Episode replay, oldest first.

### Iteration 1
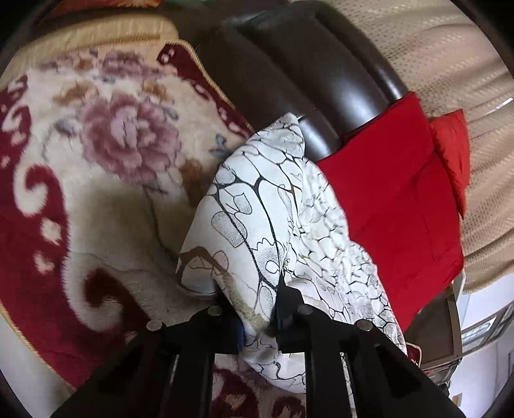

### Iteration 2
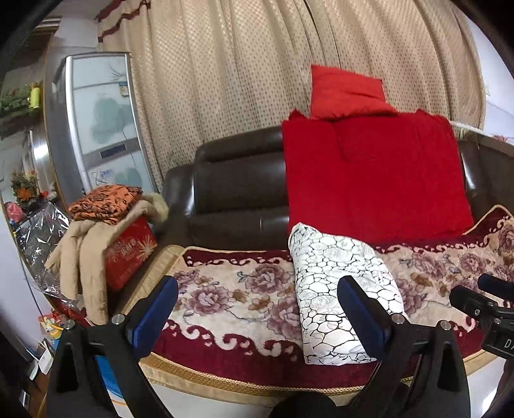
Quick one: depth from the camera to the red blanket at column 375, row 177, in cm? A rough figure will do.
65 cm
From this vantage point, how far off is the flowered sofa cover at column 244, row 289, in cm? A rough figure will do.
56 cm
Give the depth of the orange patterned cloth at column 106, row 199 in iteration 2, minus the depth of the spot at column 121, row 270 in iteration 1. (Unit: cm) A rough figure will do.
44 cm
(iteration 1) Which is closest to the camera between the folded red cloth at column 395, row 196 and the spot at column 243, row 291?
the spot at column 243, row 291
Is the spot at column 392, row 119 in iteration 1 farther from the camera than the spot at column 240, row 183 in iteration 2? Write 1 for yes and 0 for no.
0
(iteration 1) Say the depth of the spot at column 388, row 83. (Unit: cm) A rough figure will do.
38 cm
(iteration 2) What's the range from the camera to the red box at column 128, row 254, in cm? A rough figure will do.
62 cm
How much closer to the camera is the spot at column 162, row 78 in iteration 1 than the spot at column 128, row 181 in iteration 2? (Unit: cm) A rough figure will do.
75 cm
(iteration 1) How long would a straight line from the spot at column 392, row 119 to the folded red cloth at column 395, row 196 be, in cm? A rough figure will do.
22 cm
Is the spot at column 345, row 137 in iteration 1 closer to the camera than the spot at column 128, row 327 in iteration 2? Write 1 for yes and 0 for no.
0
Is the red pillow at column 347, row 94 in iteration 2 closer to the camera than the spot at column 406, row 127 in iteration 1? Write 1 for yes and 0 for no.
0
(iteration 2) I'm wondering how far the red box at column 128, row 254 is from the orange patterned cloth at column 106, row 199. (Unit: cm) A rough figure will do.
22 cm
